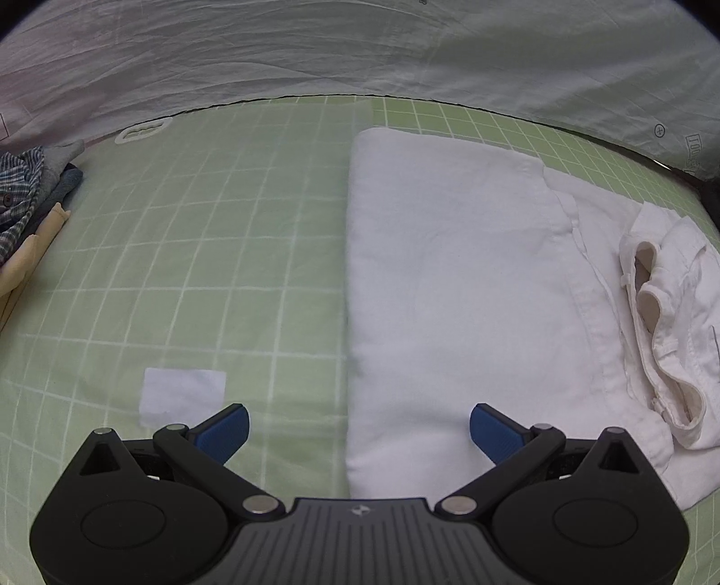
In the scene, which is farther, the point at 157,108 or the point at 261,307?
the point at 157,108

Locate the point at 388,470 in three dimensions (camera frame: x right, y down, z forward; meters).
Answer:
(0.013, 0.062, 0.142)

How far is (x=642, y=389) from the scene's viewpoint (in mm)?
177

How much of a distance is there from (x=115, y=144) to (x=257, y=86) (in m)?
0.218

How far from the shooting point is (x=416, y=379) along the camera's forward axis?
163 millimetres

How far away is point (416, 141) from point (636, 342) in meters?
0.248

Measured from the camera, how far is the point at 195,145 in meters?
0.308

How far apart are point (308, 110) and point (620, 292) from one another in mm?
391

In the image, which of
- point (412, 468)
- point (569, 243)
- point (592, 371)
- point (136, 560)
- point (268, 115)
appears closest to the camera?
point (136, 560)

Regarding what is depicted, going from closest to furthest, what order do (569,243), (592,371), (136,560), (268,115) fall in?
(136,560), (592,371), (569,243), (268,115)

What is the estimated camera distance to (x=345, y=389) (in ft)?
0.617

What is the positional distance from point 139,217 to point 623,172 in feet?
2.096

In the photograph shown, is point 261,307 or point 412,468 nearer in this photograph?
point 412,468

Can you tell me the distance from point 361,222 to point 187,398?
0.509 feet

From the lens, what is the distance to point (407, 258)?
0.668ft

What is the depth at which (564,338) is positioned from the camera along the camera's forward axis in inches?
7.36

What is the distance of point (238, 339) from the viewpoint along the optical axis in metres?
0.199

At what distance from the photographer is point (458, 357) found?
6.80 inches

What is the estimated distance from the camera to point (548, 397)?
0.166 meters

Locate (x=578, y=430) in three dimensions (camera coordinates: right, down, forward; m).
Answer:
(0.126, 0.056, 0.157)

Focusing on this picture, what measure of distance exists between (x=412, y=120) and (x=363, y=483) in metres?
0.383

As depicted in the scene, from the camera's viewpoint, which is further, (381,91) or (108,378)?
(381,91)

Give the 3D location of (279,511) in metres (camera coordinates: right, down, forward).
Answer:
(-0.016, 0.036, 0.060)
